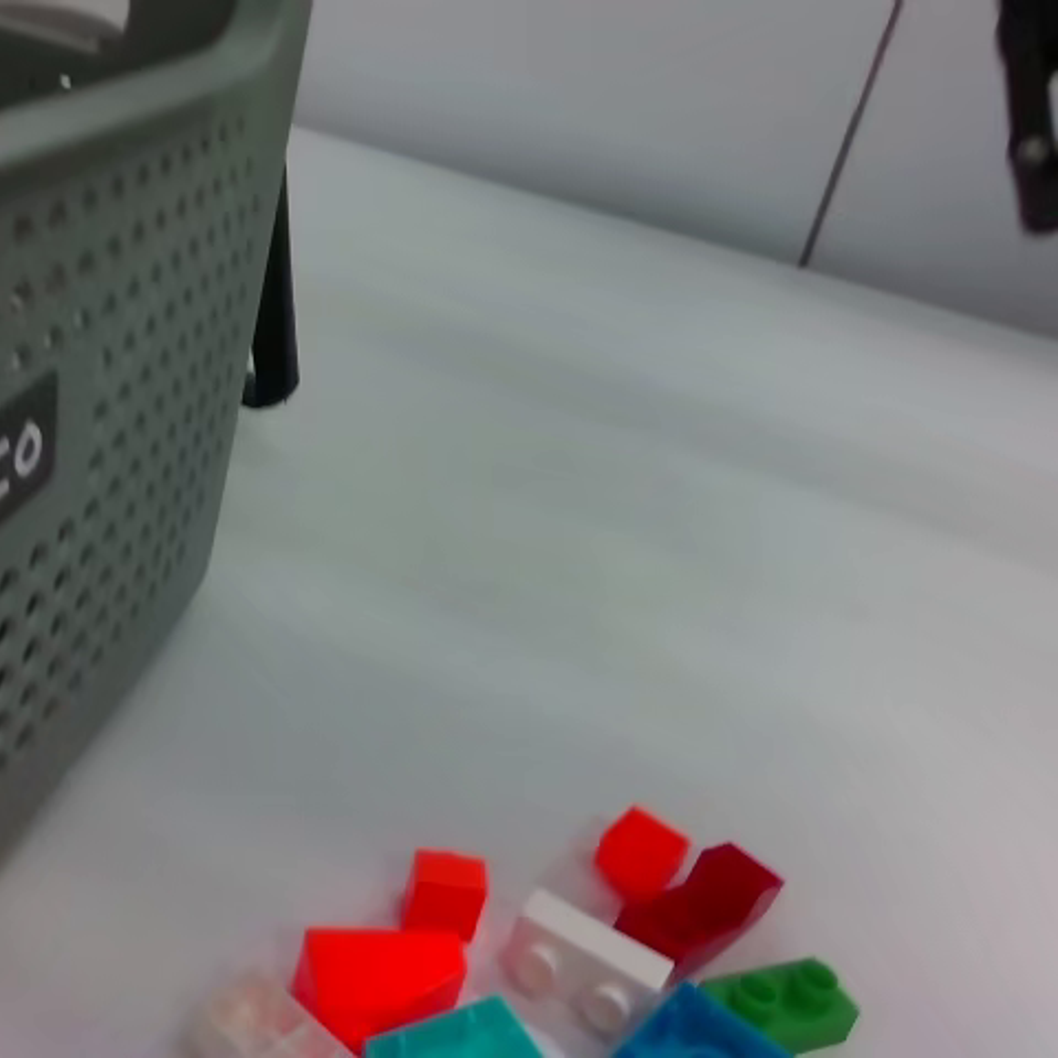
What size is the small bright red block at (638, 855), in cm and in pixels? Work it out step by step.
Real size: about 1.9 cm
Opposite edges: (616, 890), (661, 822)
Size in the image = sqrt((661 - 616)^2 + (890 - 822)^2) = 82 px
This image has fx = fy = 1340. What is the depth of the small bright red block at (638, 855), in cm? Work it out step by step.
Distance from the camera = focal length * real size / size in the image = 1340 * 1.9 / 82 = 31.0 cm
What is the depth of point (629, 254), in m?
0.744
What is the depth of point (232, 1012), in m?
0.248
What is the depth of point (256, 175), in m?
0.293
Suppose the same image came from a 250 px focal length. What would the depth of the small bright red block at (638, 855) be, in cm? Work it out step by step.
Distance from the camera = focal length * real size / size in the image = 250 * 1.9 / 82 = 5.8 cm
